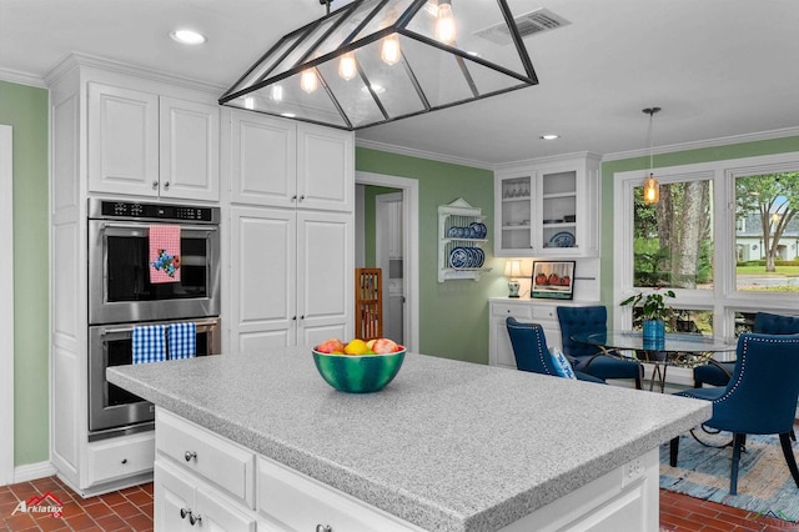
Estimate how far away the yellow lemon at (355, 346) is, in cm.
184.0
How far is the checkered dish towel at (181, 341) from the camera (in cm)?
351.1
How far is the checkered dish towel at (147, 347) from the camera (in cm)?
337.7
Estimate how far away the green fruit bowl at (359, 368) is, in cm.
181.5
